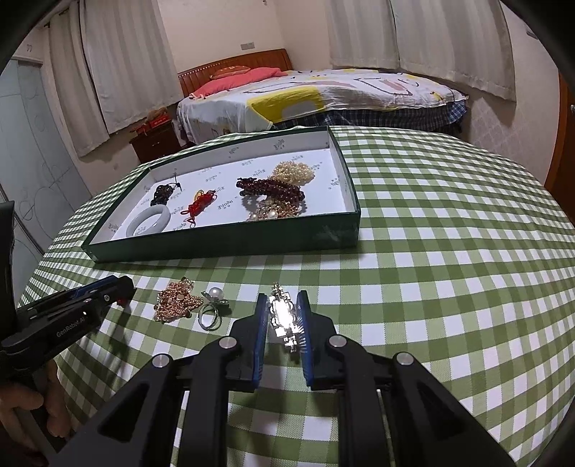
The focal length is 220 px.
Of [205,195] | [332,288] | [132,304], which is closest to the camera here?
[332,288]

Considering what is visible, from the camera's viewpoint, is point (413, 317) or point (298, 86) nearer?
point (413, 317)

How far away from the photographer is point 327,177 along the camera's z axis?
0.234m

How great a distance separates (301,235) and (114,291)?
0.520 feet

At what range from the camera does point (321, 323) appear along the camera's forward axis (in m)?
0.089

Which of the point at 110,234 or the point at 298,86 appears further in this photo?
the point at 298,86

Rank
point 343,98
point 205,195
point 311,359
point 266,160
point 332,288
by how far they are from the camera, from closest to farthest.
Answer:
1. point 311,359
2. point 332,288
3. point 205,195
4. point 266,160
5. point 343,98

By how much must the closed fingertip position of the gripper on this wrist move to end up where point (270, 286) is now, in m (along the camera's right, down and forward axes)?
(-0.008, -0.008, 0.023)

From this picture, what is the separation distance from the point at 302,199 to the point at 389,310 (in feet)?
0.394

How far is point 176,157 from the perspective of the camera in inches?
12.66

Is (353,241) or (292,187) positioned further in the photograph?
(292,187)

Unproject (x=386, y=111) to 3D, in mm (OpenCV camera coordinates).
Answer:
(375, -479, 608)

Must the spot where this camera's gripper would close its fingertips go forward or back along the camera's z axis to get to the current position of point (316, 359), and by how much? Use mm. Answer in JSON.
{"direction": "back", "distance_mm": 60}

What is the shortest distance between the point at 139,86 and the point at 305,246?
2483 millimetres

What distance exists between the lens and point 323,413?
0.288 ft

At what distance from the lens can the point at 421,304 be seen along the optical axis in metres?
0.117

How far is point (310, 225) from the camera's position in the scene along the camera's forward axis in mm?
147

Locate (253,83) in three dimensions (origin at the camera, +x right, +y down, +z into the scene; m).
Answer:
(-0.245, -1.437, 1.543)

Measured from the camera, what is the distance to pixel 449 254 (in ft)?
0.446

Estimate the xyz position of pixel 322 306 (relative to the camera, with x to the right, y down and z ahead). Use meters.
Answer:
(0.026, 0.038, 0.133)

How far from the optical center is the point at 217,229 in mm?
155

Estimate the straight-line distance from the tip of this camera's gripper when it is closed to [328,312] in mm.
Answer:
28

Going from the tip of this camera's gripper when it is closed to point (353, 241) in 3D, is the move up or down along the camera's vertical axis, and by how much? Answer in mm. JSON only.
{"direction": "up", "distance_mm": 40}

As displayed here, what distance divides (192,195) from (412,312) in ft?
0.909

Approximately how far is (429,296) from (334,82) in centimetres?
80.5

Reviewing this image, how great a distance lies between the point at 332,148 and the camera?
10.09 inches

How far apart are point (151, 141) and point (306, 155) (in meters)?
2.032
